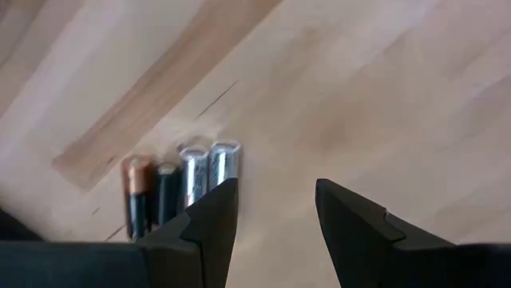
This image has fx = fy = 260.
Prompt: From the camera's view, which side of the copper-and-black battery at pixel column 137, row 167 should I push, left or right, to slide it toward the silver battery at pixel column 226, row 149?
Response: left

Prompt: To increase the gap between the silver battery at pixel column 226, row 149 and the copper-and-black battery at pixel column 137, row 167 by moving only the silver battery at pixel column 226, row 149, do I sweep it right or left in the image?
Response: right

